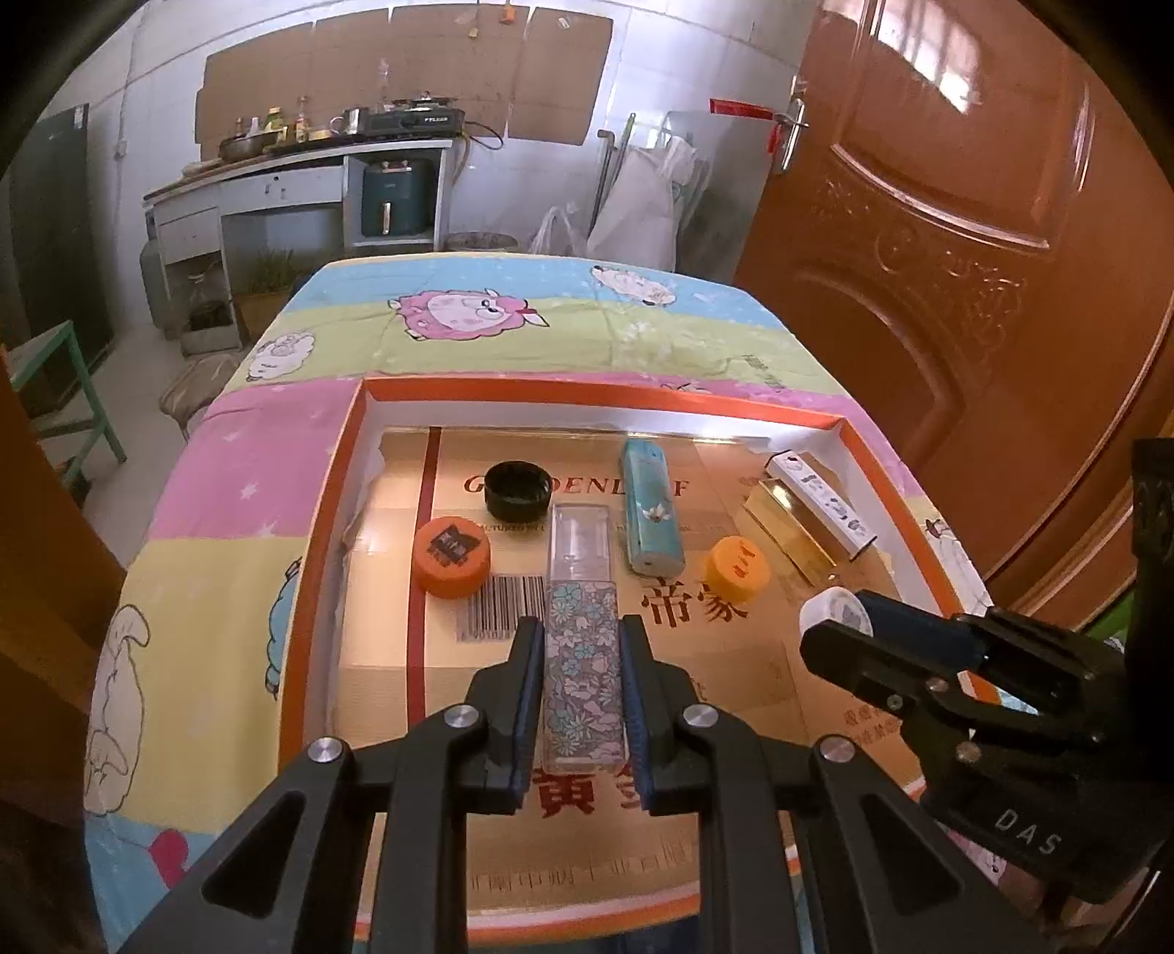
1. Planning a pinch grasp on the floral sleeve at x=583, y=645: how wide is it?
1.9 cm.
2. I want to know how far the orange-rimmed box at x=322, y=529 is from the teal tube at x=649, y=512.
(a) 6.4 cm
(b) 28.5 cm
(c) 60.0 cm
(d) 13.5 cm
d
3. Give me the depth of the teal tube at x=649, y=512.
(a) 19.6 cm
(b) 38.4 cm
a
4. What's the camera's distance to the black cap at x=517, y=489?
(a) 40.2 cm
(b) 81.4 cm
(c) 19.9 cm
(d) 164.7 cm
c
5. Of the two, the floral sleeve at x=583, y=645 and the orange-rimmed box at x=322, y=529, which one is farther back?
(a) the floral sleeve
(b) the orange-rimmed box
b
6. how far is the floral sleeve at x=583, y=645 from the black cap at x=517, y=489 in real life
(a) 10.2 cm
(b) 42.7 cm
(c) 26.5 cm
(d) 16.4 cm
a
